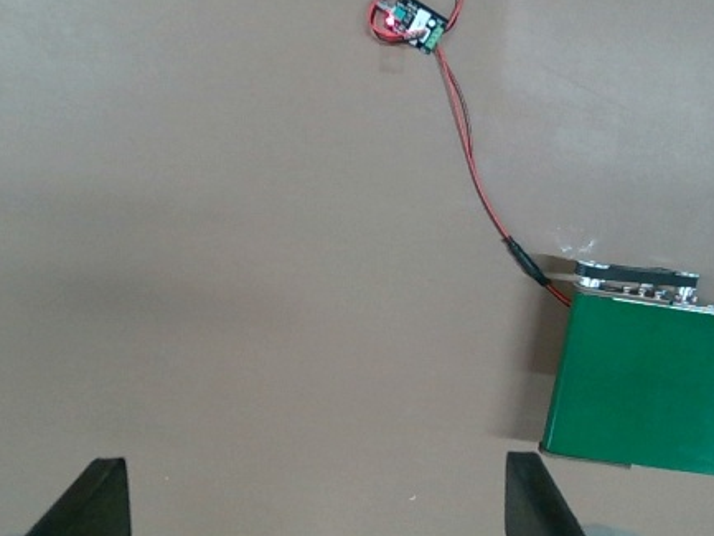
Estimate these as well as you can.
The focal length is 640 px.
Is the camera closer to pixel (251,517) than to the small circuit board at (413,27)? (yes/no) No
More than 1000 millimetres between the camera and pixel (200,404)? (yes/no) No
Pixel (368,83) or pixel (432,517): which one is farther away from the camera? Pixel (432,517)
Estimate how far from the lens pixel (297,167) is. 595 millimetres
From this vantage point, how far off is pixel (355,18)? 567 millimetres
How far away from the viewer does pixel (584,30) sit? 570 millimetres
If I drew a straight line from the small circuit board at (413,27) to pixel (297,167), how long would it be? 165 millimetres
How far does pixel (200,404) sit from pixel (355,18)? 400 millimetres
